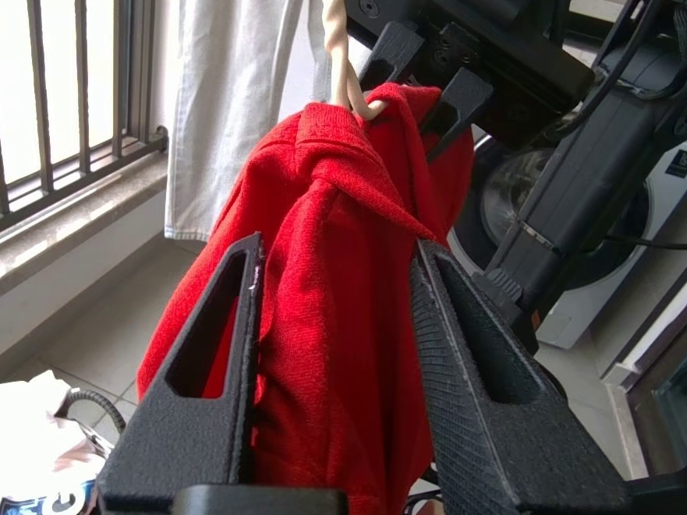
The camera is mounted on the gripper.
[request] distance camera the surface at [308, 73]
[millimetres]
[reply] The camera sees the surface at [308, 73] at a depth of 828 mm.
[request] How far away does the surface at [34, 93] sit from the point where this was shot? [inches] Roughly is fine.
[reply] In this image, the depth of the surface at [34, 93] is roughly 38 in.
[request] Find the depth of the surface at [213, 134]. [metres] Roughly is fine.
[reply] The surface at [213, 134] has a depth from the camera of 0.88 m.
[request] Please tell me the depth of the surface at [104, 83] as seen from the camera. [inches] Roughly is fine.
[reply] Looking through the camera, the surface at [104, 83] is about 48 in away.
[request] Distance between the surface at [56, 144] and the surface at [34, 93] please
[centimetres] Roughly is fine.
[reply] From the surface at [56, 144] to the surface at [34, 93] it is 16 cm.
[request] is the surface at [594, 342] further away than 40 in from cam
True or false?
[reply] true
